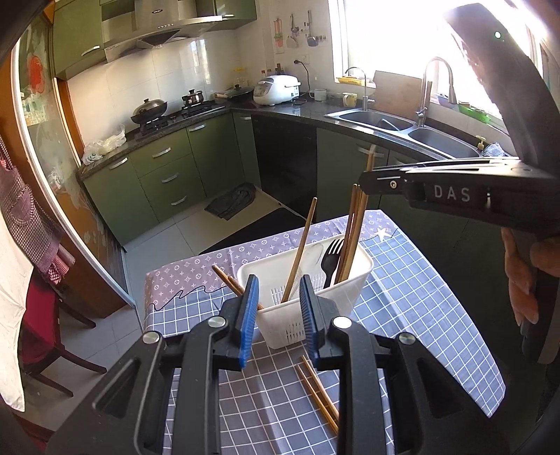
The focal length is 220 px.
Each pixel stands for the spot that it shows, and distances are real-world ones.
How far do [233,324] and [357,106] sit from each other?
1464 mm

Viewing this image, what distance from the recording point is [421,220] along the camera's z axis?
749 millimetres

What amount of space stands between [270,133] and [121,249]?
152.0cm

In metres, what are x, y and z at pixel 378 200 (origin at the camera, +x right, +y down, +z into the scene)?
(0.455, -0.131, 0.897)

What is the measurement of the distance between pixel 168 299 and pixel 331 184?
3.182ft

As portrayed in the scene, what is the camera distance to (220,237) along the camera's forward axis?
1.553m

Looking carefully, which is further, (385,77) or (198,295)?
(385,77)

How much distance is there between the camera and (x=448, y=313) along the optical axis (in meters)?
0.287

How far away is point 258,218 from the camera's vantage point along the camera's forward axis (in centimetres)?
167.0

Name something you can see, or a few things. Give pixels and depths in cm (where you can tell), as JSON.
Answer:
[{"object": "red chair", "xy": [46, 333]}, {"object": "black fork", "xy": [331, 257], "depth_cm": 26.9}, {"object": "white slotted utensil basket", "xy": [354, 284], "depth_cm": 21.6}, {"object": "sink counter", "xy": [403, 123], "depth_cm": 92.8}, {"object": "small table", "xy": [438, 315], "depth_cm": 29.3}]

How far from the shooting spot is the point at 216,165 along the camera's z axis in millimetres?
1701

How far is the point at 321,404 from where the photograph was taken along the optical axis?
0.735 feet

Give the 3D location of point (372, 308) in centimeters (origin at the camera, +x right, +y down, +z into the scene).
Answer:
(16.4, 13.8, 33.3)

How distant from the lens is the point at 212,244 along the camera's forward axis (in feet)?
4.941

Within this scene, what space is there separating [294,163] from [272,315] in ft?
3.876

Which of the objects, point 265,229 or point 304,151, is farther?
point 265,229

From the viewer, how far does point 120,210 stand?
1.321m

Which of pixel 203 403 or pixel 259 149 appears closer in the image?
pixel 203 403
